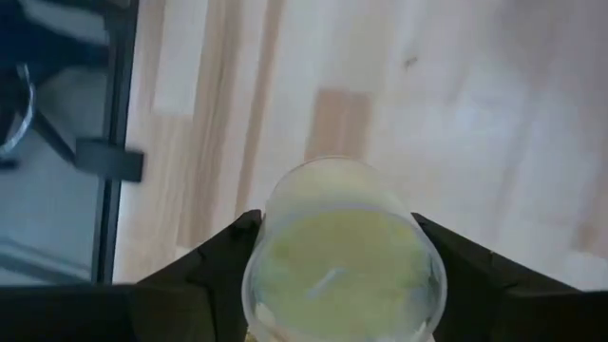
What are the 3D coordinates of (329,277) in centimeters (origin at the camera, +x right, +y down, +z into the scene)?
(0.6, 2.7, 7.8)

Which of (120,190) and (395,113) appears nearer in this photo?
(395,113)

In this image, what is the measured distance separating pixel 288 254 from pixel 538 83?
19.7 centimetres

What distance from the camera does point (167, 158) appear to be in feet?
0.781

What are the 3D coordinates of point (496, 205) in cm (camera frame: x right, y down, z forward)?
(12.5, 2.2, 19.9)

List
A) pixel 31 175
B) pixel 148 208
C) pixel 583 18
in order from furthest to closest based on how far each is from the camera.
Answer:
1. pixel 31 175
2. pixel 148 208
3. pixel 583 18

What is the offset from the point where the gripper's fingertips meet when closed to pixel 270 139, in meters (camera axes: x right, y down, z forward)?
(-0.035, -0.042, 0.112)

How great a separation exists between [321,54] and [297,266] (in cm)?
16.6

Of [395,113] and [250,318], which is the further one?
[395,113]

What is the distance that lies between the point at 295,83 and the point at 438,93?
94 millimetres

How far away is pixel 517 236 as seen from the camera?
19.9 centimetres

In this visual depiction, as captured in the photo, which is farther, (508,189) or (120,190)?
(120,190)

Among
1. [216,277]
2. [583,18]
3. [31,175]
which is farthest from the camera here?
[31,175]

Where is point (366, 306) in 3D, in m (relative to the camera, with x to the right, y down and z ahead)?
(0.016, 0.034, 0.079)

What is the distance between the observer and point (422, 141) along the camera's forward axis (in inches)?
7.98

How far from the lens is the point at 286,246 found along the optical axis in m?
0.077

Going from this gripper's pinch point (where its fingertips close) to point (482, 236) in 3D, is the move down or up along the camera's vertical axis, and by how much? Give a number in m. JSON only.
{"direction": "down", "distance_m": 0.023}

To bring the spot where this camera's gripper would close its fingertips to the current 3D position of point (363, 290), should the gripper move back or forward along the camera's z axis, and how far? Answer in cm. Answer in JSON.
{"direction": "back", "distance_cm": 3.1}

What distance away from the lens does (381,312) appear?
0.260 feet

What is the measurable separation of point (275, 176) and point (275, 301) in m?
0.148

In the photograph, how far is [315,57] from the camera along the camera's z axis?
209 mm

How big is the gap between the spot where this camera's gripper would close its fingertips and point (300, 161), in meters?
0.114

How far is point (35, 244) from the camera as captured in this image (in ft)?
3.705

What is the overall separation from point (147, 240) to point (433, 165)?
226 millimetres

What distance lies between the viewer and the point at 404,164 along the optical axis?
8.13 inches

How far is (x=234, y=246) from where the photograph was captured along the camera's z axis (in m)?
0.077

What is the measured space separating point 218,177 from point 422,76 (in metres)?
0.159
